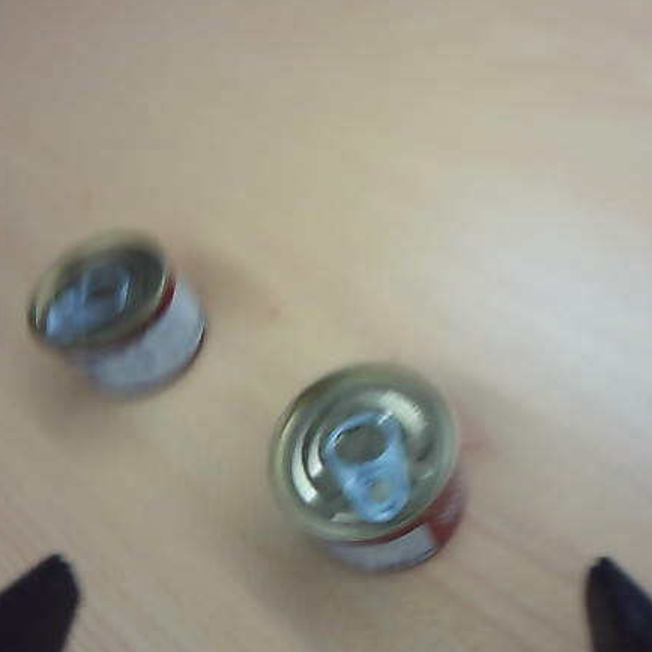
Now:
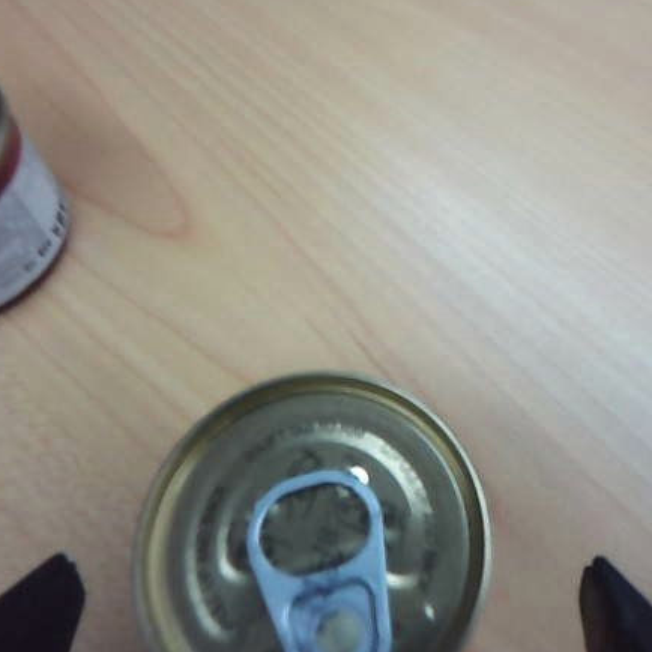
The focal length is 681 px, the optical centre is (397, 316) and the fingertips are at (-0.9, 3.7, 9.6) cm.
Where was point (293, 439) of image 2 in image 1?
[348, 401]
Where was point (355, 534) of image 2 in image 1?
[385, 442]
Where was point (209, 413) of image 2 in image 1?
[301, 392]
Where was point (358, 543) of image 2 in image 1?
[387, 446]
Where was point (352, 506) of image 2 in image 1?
[382, 430]
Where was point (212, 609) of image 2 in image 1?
[312, 487]
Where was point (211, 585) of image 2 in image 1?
[310, 476]
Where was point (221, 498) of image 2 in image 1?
[312, 434]
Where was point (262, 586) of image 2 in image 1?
[338, 473]
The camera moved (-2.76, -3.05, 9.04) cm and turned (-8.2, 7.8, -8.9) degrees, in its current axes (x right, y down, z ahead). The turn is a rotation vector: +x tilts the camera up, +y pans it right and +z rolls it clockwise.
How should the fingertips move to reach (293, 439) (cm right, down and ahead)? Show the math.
Same point in image 1: (348, 401)
Lens distortion: small
Corrected for the turn = (348, 401) rotated by (8.2, -7.8, 8.9) degrees = (249, 288)
Parallax in y = 288 − 439 = -151 px
Pixels from centre = 288 − 316 = -28 px
Depth = (focal length × move down − pixels from centre × move ahead) ÷ parallax = (681 × (-3.05) − (-28) × 9.04) ÷ (-151) = (-2077.05 − (-253.12)) ÷ (-151) = -1823.93 ÷ (-151) = 12.1 cm
Right of the camera = (x − centre x) × depth ÷ focal length = (293 − 397) × 12.1 ÷ 681 = -1.8 cm
Down from the camera = (y − centre y) × depth ÷ focal length = (439 − 316) × 12.1 ÷ 681 = 2.2 cm
Offset = (right, down, depth) − fingertips = (-1.8, 2.2, 12.1) − (-0.9, 3.7, 9.6) = (-0.9, -1.5, 2.5) cm
Between the fingers? no
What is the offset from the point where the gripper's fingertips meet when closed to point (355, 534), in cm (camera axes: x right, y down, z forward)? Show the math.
Same point in image 1: (385, 442)
Lens distortion: small
Corrected for the turn = (385, 442) rotated by (8.2, -7.8, 8.9) degrees = (281, 334)
Parallax in y = 334 − 534 = -200 px
Pixels from centre = 334 − 316 = 18 px
Depth = (focal length × move down − pixels from centre × move ahead) ÷ parallax = (681 × (-3.05) − 18 × 9.04) ÷ (-200) = (-2077.05 − 162.72) ÷ (-200) = -2239.77 ÷ (-200) = 11.2 cm
Right of the camera = (x − centre x) × depth ÷ focal length = (355 − 397) × 11.2 ÷ 681 = -0.7 cm
Down from the camera = (y − centre y) × depth ÷ focal length = (534 − 316) × 11.2 ÷ 681 = 3.6 cm
Offset = (right, down, depth) − fingertips = (-0.7, 3.6, 11.2) − (-0.9, 3.7, 9.6) = (0.2, -0.1, 1.6) cm
Between the fingers? maybe
